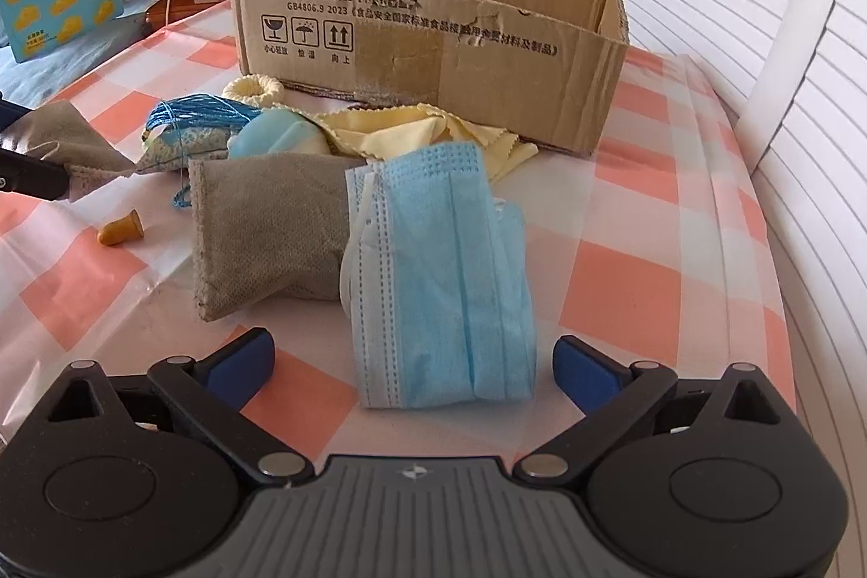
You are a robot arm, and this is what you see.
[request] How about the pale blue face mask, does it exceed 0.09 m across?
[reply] No.
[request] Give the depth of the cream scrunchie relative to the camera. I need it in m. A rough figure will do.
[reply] ~0.28 m.
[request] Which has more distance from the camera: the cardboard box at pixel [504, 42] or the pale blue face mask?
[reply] The cardboard box.
